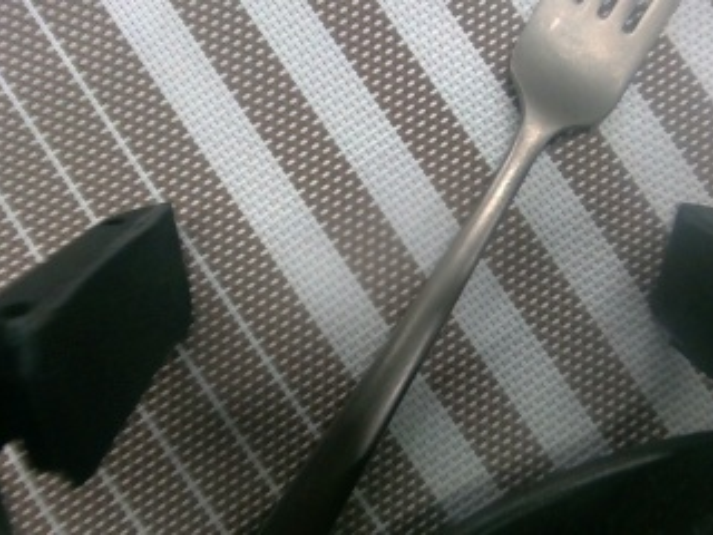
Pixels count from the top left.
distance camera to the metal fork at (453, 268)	3.5 inches.
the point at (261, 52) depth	3.7 inches.
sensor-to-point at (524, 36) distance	3.5 inches.
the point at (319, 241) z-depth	3.6 inches.
